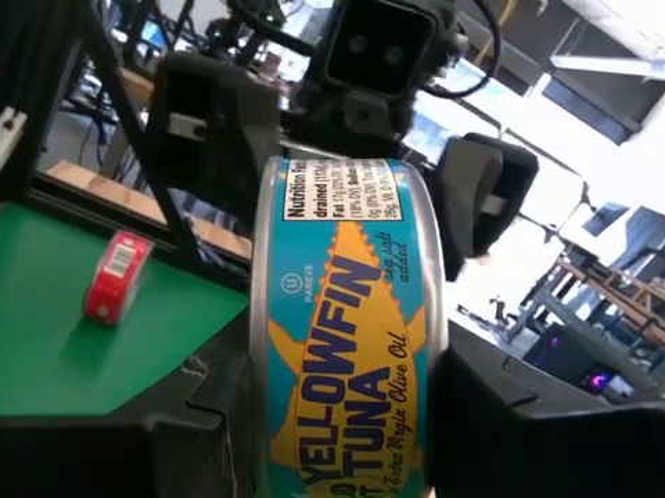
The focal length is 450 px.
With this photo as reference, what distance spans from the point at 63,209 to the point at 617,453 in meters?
0.585

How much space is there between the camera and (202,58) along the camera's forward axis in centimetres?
19.2

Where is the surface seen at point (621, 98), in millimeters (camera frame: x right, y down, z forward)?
(2834, -1483, 4630)

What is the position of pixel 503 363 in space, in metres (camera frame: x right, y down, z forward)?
(0.027, 0.018, 0.075)

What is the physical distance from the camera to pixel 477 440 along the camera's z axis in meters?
0.071

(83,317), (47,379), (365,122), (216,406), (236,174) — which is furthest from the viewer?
(83,317)

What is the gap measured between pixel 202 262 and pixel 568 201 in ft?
16.099

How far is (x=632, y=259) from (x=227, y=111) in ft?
14.733

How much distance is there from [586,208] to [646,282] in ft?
3.964

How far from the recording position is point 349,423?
0.249ft

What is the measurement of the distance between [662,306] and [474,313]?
4.657 ft

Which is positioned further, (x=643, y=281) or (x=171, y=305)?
(x=643, y=281)

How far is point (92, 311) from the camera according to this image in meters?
0.376

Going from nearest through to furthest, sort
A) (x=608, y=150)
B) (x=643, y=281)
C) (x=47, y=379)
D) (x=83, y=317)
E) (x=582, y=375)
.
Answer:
1. (x=47, y=379)
2. (x=83, y=317)
3. (x=582, y=375)
4. (x=643, y=281)
5. (x=608, y=150)

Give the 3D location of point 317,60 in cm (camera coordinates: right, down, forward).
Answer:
(-0.8, -9.4, 22.4)

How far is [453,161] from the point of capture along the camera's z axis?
0.203 meters

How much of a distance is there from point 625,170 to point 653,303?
5.701 ft

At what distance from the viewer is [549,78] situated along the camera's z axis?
4.664 m

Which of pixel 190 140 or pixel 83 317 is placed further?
pixel 83 317

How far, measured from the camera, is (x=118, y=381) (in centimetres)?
35.8

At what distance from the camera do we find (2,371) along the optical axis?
30.9 cm

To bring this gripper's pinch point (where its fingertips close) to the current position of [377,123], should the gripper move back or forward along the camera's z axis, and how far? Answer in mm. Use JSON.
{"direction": "forward", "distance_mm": 116}

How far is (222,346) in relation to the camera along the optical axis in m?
0.078

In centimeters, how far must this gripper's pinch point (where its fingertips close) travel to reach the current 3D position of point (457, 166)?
11.8

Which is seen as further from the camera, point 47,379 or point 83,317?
point 83,317

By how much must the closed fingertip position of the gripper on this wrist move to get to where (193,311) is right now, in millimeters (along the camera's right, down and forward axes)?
(-160, 53, 389)

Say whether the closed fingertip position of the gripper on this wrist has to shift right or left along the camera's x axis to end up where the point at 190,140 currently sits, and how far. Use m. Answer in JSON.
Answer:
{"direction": "left", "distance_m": 0.066}
